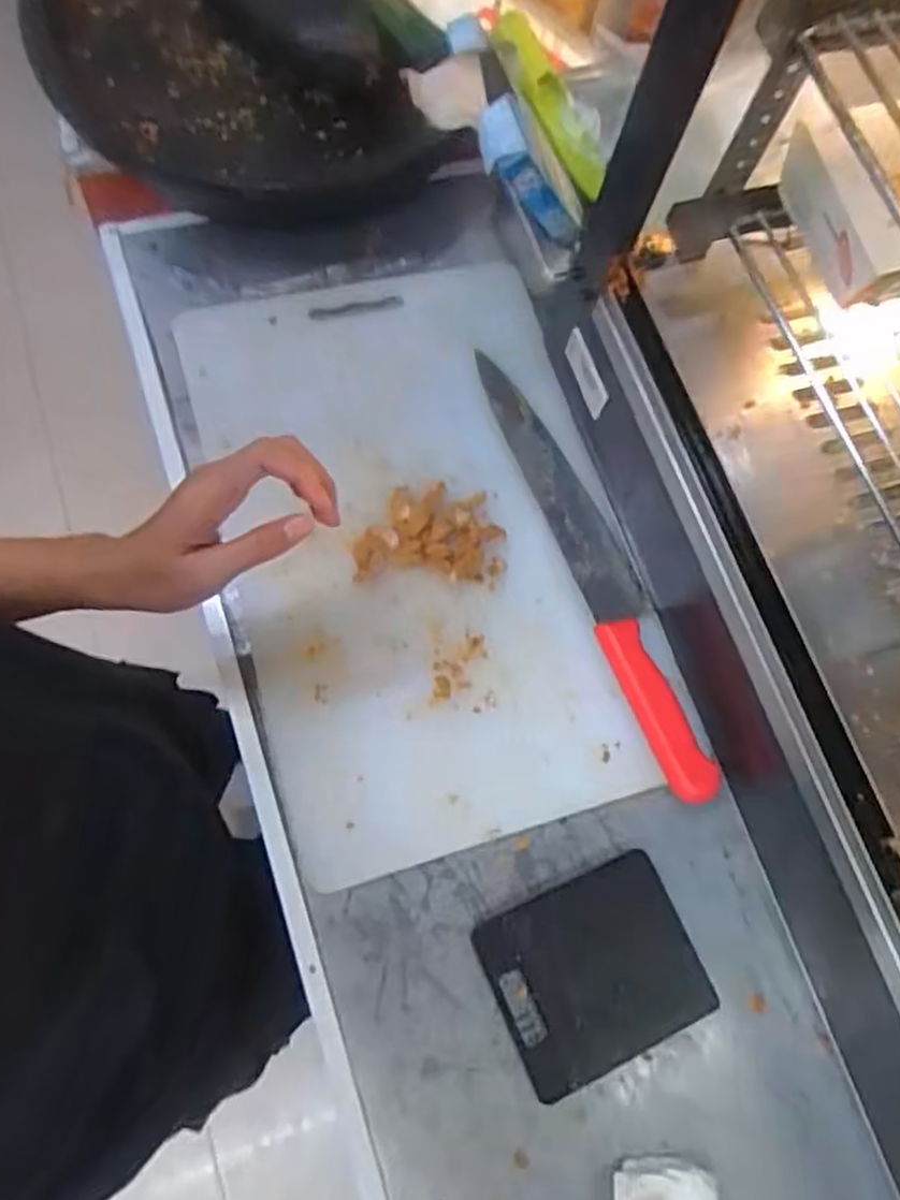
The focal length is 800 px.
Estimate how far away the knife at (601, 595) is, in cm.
58.1
